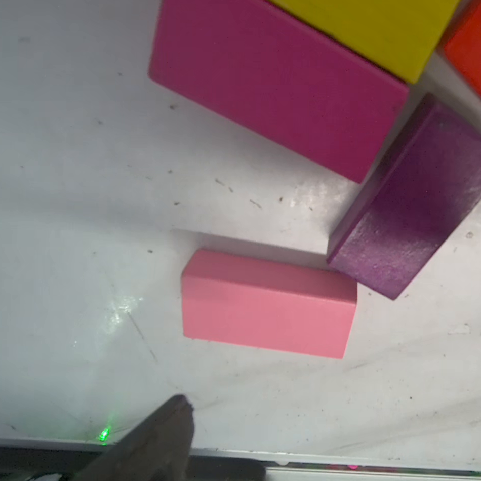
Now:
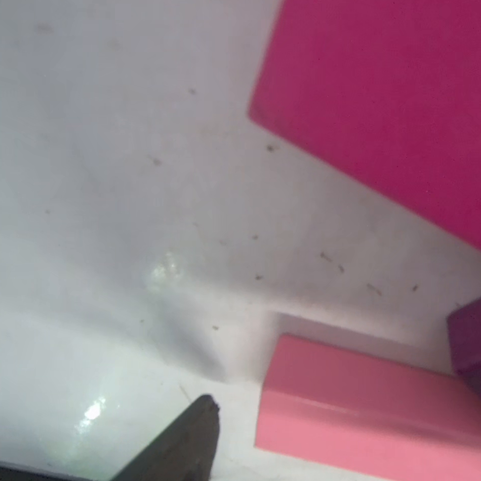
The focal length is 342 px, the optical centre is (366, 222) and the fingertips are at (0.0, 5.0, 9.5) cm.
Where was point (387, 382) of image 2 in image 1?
[275, 272]
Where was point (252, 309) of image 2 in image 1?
[174, 230]
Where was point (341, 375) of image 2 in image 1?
[240, 268]
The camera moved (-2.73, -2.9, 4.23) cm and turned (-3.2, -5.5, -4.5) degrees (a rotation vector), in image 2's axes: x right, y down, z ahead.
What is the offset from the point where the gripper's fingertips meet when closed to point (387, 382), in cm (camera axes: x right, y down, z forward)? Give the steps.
Match in image 1: (275, 272)
Lens distortion: small
Without the rotation = (275, 272) rotated by (3.2, 5.5, 4.5) degrees = (307, 246)
Shift in y = 246 − 382 = -136 px
Pixels from centre = 246 − 222 = 24 px
Depth = (focal length × move down − pixels from centre × move ahead) / shift = (342 × (-2.9) − 24 × 4.23) / (-136) = (-991.8 − 101.52) / (-136) = -1093.32 / (-136) = 8.0 cm
Right of the camera ≈ 0.5 cm
Down from the camera ≈ 3.5 cm
From the fingertips = (right, down, depth) − fingertips = (0.5, 3.5, 8.0) − (0.0, 5.0, 9.5) = (0.5, -1.5, -1.5) cm
Between the fingers? no
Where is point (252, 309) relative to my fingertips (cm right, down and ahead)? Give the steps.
Match in image 1: (174, 230)
Lens distortion: small
Without the rotation = (174, 230) rotated by (3.2, 5.5, 4.5) degrees = (216, 198)
Shift in y = 198 − 309 = -111 px
Pixels from centre = 198 − 222 = -24 px
Depth = (focal length × move down − pixels from centre × move ahead) / shift = (342 × (-2.9) − (-24) × 4.23) / (-111) = (-991.8 − (-101.52)) / (-111) = -890.28 / (-111) = 8.0 cm
Right of the camera = (x − centre x) × depth / focal length = (252 − 366) × 8.0 / 342 = -2.7 cm
Down from the camera = (y − centre y) × depth / focal length = (309 − 222) × 8.0 / 342 = 2.0 cm
From the fingertips = (right, down, depth) − fingertips = (-2.7, 2.0, 8.0) − (0.0, 5.0, 9.5) = (-2.7, -3.0, -1.5) cm
Between the fingers? no
